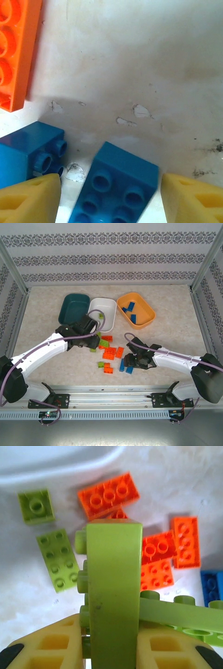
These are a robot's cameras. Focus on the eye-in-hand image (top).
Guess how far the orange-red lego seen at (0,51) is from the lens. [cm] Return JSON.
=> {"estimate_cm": 9.4}
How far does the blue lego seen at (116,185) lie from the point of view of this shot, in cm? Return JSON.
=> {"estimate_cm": 8.4}
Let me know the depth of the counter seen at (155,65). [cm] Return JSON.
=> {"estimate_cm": 8.5}
